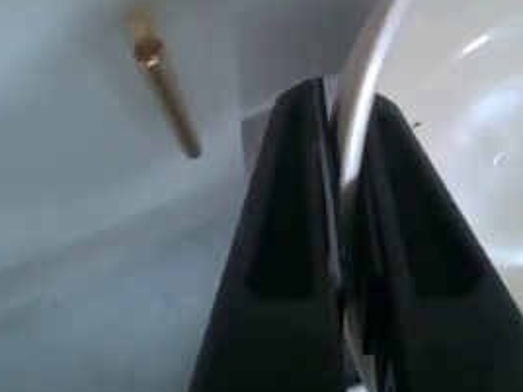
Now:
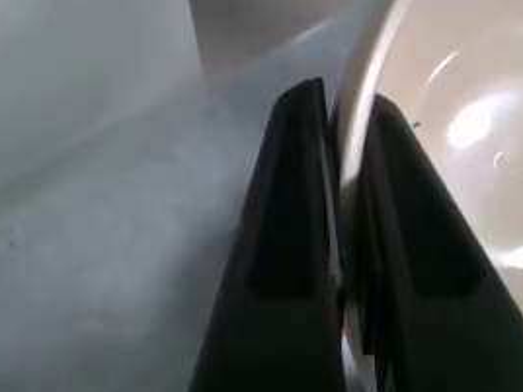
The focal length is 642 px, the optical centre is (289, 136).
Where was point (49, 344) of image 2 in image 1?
out of view
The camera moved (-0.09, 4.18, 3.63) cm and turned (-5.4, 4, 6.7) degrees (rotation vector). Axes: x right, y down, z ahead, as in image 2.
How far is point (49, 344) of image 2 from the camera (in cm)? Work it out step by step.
Match in image 1: out of view, so can't triangulate
Depth ≈ 73.3 cm
